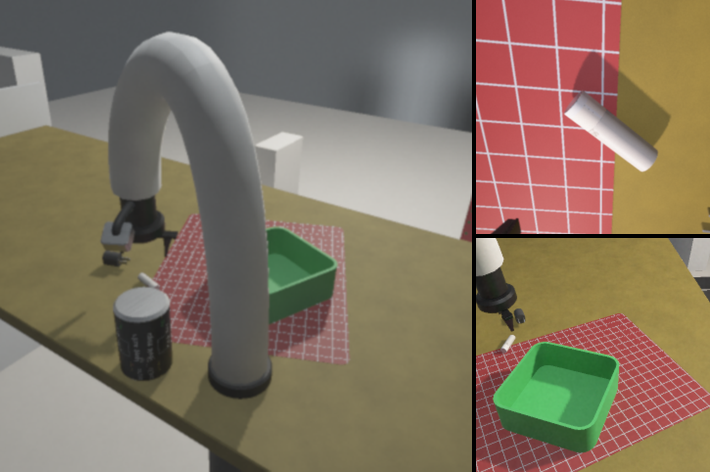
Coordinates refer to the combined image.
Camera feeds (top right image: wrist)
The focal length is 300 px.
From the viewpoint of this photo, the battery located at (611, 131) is 141 mm away.
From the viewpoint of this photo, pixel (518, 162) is 177 mm away.
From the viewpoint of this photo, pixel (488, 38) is 144 mm away.
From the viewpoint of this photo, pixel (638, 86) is 143 mm away.
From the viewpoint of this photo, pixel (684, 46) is 130 mm away.
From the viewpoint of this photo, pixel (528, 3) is 133 mm away.
